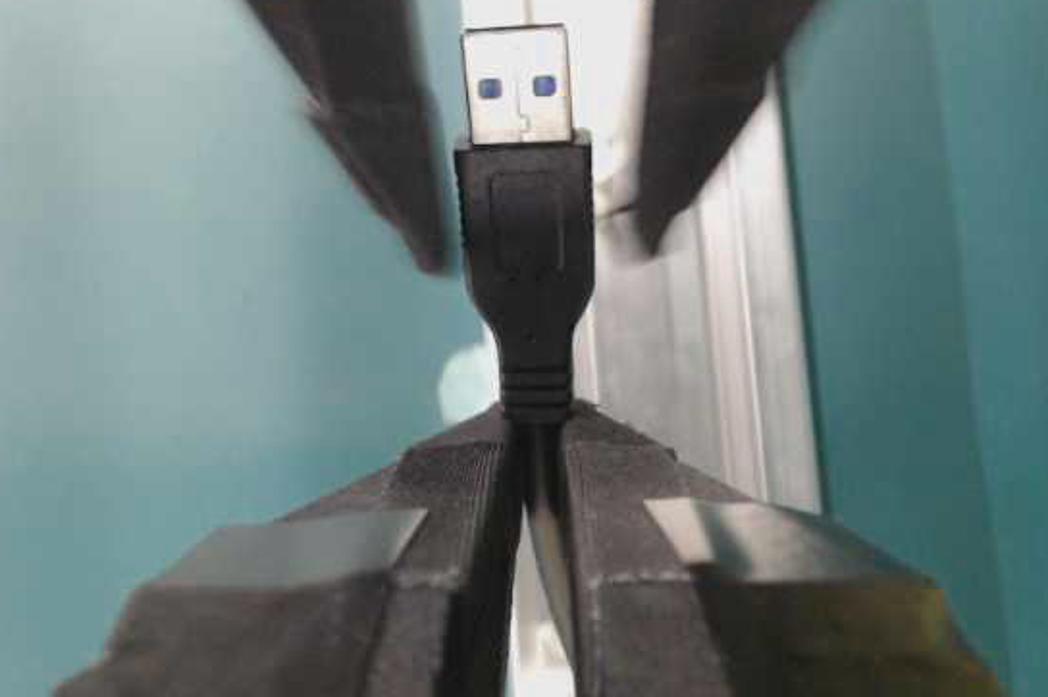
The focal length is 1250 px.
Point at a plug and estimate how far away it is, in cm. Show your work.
Location: (524, 162)
Opposite edges: (518, 29), (532, 422)
Size in pixels = √((532 - 518)² + (422 - 29)²) = 393 px
Physical size ≈ 4.6 cm
Depth = focal length × physical size / size in pixels = 1250 × 4.6 / 393 = 14.6 cm
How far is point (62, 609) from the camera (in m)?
0.247
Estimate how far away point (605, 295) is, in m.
0.244
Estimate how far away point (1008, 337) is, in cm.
26.8
